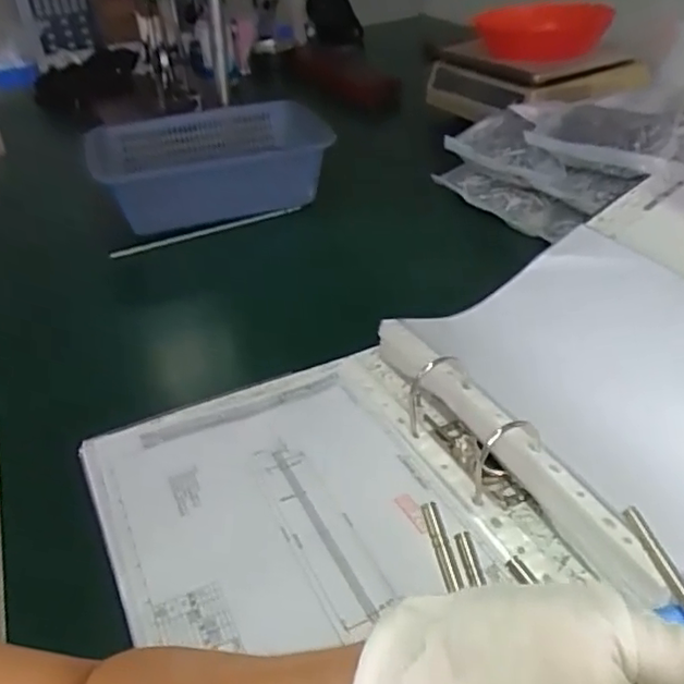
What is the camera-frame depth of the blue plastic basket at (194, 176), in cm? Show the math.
Edges: (91, 176), (335, 138)
Physical span across the line of sight ≈ 32.1 cm
Span in pixels = √((335 − 91)² + (176 − 138)²) = 247 px
Focal length ≈ 670 px
Depth = focal length × physical span / span in pixels = 670 × 32.1 / 247 = 87.1 cm
